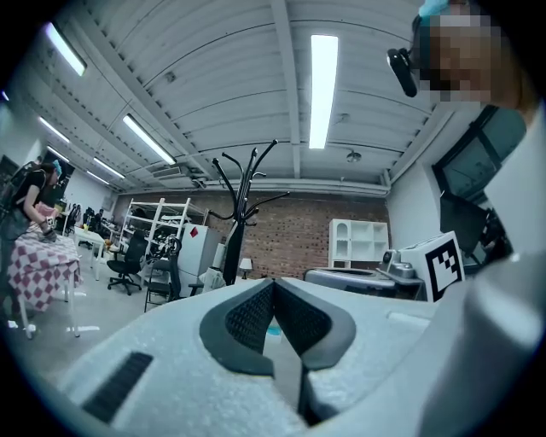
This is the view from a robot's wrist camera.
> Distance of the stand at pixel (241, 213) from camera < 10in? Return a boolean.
false
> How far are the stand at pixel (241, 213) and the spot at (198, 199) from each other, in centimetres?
I get 318.6cm.
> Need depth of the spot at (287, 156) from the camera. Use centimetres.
That's 219.4cm.
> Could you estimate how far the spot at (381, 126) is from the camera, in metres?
1.241m.
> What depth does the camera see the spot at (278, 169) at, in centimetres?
257.5cm from the camera.
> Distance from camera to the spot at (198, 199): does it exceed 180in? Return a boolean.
false
